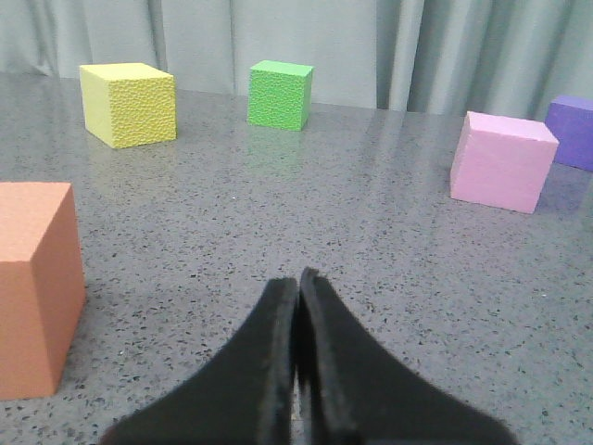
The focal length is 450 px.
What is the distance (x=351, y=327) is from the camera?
0.091m

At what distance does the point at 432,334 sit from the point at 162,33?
54.1 centimetres

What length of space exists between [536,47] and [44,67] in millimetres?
656

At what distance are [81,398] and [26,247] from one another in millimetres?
63

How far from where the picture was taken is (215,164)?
0.392m

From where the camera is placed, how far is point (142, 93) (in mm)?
396

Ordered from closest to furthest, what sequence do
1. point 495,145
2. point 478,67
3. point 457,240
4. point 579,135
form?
point 457,240 < point 495,145 < point 579,135 < point 478,67

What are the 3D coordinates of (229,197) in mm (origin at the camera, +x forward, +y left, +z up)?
(336, 50, 4)

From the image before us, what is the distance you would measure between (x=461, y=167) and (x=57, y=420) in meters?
0.311

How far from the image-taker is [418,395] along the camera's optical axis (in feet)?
0.219

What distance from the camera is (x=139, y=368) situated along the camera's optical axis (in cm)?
18.7

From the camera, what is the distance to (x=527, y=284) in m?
0.271

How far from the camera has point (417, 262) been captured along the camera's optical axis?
11.03 inches

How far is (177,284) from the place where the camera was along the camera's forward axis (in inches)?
9.39

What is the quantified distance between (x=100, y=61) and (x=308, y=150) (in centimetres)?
34.2

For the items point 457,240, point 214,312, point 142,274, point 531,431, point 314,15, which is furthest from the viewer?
point 314,15

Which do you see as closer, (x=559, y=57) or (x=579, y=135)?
(x=579, y=135)

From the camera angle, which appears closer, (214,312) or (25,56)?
(214,312)

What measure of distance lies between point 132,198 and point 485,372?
0.244 metres

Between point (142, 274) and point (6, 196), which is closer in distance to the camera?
point (6, 196)

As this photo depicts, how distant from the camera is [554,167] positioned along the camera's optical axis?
47.1 cm

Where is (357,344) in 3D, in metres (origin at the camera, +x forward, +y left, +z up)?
(0.083, -0.011, -0.026)

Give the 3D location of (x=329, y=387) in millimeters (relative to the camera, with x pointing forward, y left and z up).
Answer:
(71, -5, -29)
